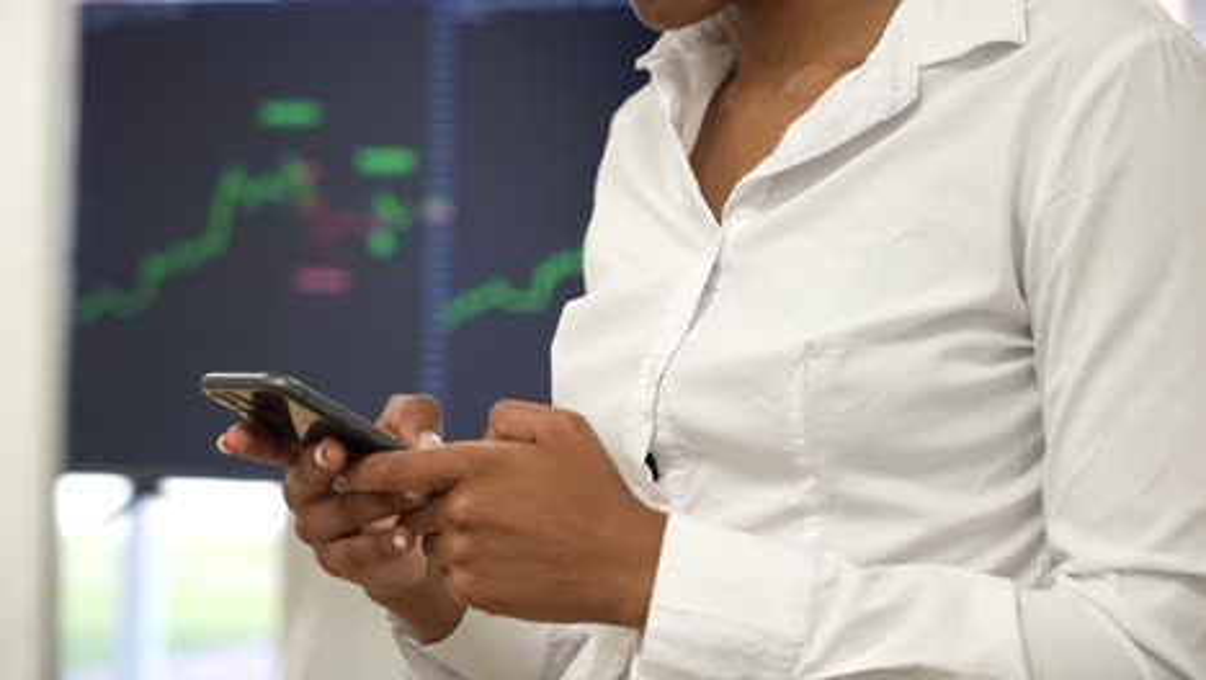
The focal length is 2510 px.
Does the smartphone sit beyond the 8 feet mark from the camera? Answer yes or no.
No.
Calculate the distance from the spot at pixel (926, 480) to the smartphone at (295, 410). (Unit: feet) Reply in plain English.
roughly 1 foot
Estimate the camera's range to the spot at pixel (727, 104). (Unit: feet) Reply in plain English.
5 feet from the camera.
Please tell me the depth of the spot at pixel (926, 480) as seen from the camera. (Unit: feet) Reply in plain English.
It's 4 feet away.
